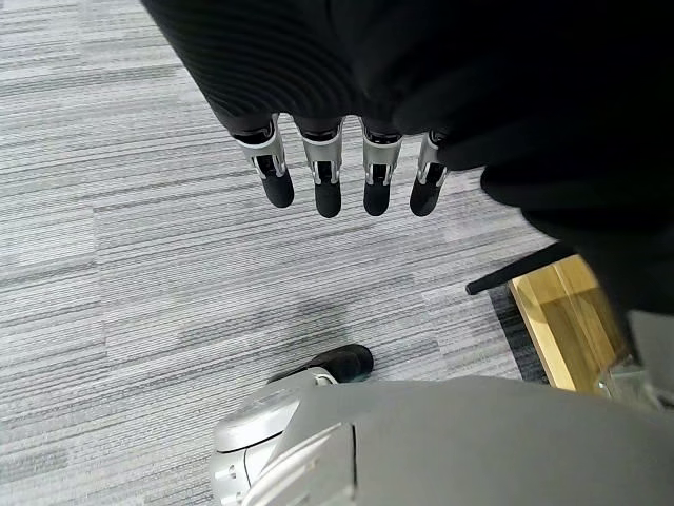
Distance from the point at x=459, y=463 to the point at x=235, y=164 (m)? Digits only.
0.611

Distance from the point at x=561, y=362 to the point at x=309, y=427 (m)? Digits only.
0.434

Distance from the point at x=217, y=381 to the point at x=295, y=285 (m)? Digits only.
0.188

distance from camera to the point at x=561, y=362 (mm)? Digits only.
472

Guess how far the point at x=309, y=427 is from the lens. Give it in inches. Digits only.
7.6

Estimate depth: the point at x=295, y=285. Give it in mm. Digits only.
553

